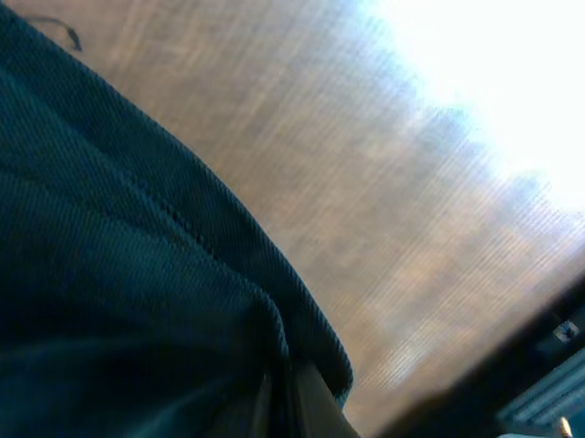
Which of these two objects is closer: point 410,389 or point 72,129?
point 72,129

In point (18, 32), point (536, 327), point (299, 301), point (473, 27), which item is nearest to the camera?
point (18, 32)

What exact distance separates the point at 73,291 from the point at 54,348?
0.027m

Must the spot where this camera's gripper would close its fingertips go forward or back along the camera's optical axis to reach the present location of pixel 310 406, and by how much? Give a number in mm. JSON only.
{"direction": "back", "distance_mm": 33}

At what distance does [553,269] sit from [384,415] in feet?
0.352

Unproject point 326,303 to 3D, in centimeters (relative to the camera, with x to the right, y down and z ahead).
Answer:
(1.2, 3.0, 13.9)

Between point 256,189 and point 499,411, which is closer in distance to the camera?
point 256,189

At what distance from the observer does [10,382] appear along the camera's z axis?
126mm

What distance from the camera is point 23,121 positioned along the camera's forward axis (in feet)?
0.278

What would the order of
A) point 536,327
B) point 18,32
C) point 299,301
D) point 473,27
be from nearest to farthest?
point 18,32 → point 473,27 → point 299,301 → point 536,327

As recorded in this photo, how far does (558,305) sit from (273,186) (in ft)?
0.516

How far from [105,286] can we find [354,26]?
0.093 metres

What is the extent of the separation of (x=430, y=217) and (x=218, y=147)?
0.237ft

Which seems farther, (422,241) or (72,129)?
(422,241)

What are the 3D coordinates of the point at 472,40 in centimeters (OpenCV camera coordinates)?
(4.3, -4.3, 9.6)

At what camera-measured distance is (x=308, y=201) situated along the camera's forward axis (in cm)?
11.1

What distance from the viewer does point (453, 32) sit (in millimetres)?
94

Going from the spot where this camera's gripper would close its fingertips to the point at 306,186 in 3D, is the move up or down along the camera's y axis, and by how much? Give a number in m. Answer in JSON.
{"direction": "up", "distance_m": 0.043}

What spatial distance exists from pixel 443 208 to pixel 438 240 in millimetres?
13

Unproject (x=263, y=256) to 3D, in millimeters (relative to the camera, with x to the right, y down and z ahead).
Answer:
(-8, 10, 111)

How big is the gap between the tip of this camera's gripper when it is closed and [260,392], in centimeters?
2.8

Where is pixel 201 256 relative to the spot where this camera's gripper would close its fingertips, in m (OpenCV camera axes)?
(-0.021, -0.024, 0.014)

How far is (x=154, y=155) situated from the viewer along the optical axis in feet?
0.306

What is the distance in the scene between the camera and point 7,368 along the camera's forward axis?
123mm

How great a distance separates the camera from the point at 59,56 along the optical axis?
0.076 metres

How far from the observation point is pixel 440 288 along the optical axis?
5.99 inches

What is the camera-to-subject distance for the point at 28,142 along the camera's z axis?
87 millimetres
